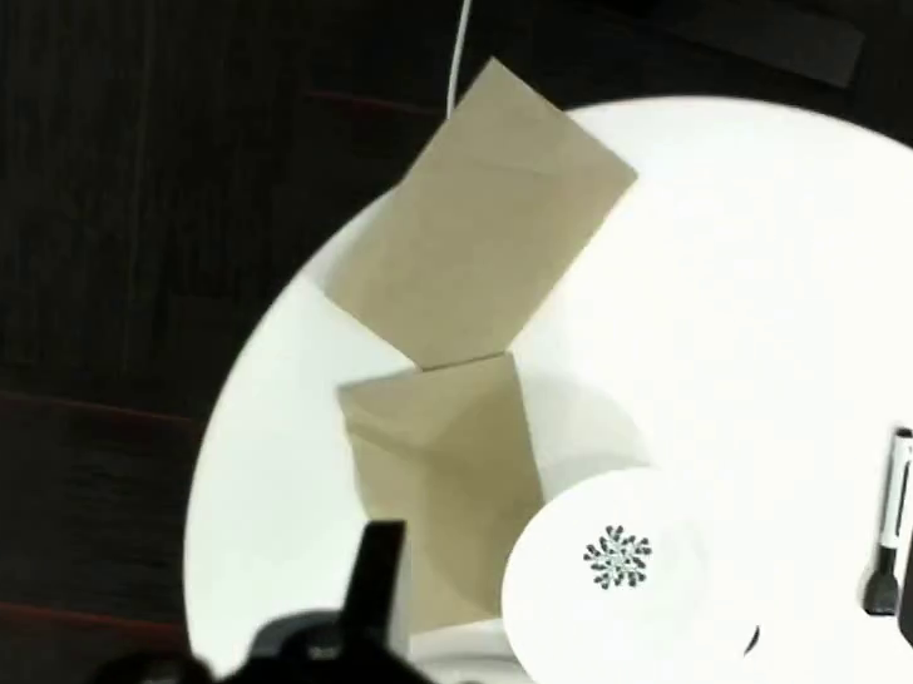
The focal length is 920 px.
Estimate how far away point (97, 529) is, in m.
1.32
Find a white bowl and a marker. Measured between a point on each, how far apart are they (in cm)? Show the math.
White bowl: at (603, 589), depth ~ 57.0 cm
Marker: at (877, 595), depth ~ 57.6 cm
Difference across the image ~ 17.2 cm
Depth difference = 57.6 - 57.0 = 0.6 cm
Distance = sqrt(difference across the image**2 + depth difference**2) = sqrt(17.2**2 + 0.6**2) = 17.2 cm
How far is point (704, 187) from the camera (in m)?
0.52
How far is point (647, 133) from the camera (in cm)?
51.4
